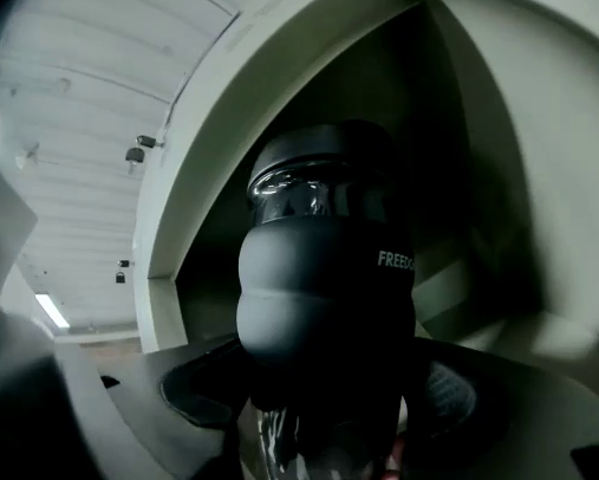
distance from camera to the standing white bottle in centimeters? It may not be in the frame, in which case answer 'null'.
null
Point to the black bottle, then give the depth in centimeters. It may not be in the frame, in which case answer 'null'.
(324, 299), 7.9 centimetres
